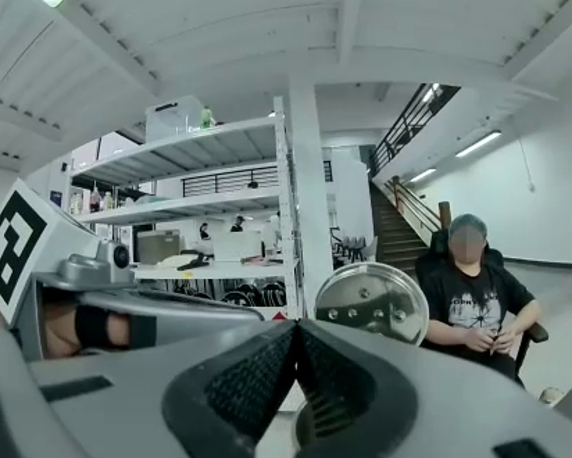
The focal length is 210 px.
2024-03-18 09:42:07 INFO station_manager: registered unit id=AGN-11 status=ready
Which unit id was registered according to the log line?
AGN-11
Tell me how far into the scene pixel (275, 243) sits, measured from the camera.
Roughly 63.5 inches.
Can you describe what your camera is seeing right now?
My dark gripper jaws are in the foreground of a large white indoor space, with metal shelving, a staircase, a round shiny metal object and a seated person in a black T-shirt whose face is blurred.
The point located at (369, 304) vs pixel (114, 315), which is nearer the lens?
Pixel (114, 315), by the look of it.
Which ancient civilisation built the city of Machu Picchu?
Machu Picchu was built by the Inca.
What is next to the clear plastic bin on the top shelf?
A green bottle
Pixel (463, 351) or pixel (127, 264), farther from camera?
Looks like pixel (463, 351).
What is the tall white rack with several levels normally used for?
Storing things
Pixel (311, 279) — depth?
I'd estimate 57.4 inches.
